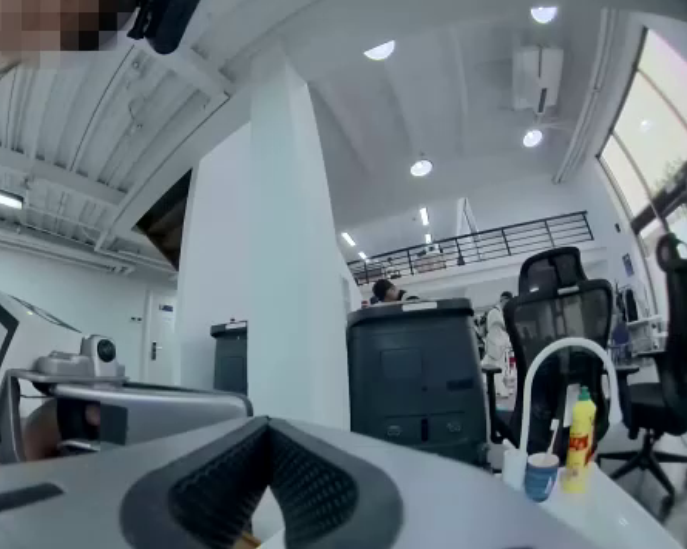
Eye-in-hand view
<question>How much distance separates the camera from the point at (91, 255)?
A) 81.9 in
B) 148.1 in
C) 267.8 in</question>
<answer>A) 81.9 in</answer>
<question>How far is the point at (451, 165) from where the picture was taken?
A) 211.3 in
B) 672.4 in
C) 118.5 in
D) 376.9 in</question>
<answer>A) 211.3 in</answer>
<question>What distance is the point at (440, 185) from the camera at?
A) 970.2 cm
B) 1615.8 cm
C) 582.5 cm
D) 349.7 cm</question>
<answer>C) 582.5 cm</answer>
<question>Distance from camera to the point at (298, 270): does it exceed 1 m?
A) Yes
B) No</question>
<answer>B) No</answer>
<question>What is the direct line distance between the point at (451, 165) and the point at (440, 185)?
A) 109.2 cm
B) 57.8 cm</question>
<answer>B) 57.8 cm</answer>
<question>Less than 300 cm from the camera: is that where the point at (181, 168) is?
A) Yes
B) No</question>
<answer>A) Yes</answer>
